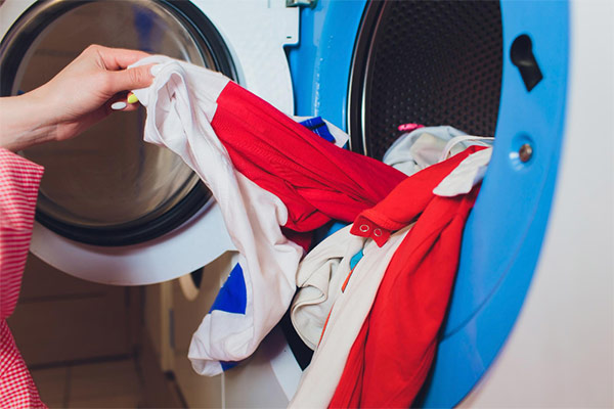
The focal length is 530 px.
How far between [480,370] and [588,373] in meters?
0.09

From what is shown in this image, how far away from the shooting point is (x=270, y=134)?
2.02ft

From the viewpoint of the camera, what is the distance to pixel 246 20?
0.75 meters

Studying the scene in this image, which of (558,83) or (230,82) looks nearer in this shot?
(558,83)

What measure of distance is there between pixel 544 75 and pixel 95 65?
1.65 feet

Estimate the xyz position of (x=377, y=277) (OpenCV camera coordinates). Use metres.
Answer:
(0.07, 0.07, 0.50)

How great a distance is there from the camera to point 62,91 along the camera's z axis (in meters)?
0.61

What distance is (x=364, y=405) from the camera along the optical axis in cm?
50

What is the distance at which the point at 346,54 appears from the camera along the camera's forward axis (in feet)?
2.57

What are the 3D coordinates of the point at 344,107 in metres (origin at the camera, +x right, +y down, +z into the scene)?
(0.06, -0.14, 0.79)

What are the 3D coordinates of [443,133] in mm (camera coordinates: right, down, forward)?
(203, -106, 785)

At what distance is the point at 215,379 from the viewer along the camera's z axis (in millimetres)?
966

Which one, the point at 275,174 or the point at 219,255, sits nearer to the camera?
the point at 275,174

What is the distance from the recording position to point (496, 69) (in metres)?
0.83

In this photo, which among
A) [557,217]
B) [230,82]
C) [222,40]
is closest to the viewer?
[557,217]

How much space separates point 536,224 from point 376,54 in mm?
507

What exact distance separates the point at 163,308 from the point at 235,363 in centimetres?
79

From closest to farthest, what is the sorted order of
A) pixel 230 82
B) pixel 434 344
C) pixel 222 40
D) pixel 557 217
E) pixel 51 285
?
pixel 557 217
pixel 434 344
pixel 230 82
pixel 222 40
pixel 51 285

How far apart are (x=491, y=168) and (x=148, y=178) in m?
0.55

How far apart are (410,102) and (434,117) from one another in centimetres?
5

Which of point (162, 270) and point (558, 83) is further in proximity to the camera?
point (162, 270)

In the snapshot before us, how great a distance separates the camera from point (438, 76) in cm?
86

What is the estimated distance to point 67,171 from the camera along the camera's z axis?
78 cm
